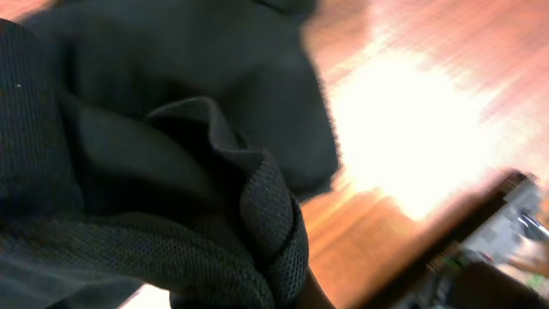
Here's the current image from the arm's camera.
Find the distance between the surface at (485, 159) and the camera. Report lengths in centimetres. About 30.6 cm from the camera.
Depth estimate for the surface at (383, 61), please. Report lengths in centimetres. Roughly 23.5 cm from the viewpoint.
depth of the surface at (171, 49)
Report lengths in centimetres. Maybe 16.5 cm.
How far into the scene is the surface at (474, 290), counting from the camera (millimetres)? Maybe 259 mm.
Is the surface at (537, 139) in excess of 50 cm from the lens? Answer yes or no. No.
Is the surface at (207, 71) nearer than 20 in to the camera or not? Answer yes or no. Yes.
